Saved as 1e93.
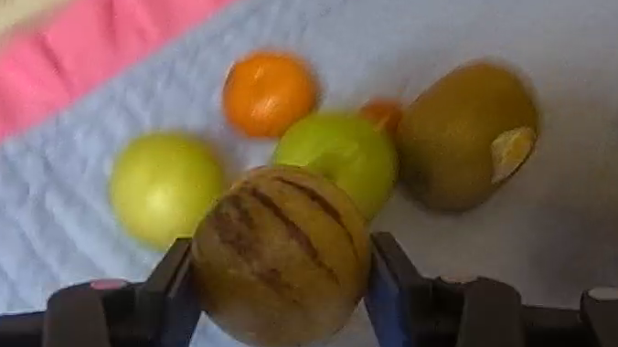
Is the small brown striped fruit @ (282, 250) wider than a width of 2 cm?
yes
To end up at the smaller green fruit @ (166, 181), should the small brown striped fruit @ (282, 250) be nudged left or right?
left
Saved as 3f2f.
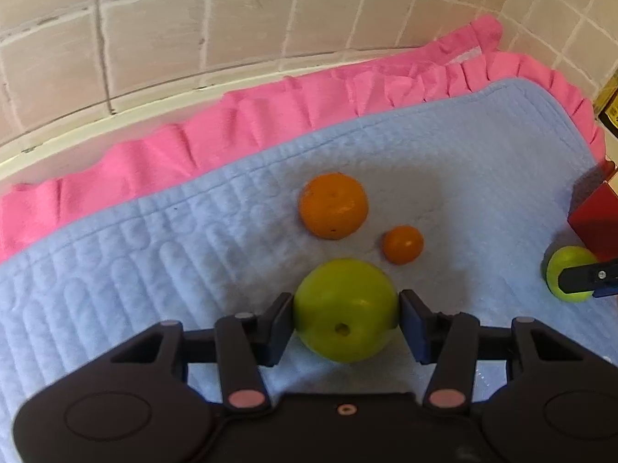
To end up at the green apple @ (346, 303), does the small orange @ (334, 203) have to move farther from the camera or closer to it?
closer
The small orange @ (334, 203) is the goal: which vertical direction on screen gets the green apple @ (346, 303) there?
up
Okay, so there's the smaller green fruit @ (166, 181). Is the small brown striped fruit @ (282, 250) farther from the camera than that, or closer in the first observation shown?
closer
